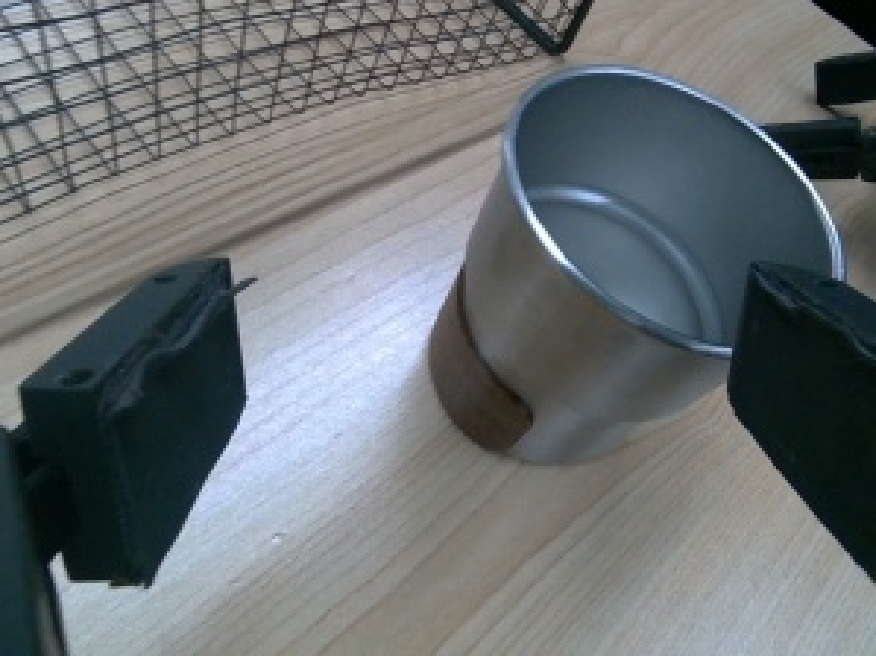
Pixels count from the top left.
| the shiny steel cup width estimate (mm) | 63 |
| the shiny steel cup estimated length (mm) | 107 |
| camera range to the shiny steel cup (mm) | 180 |
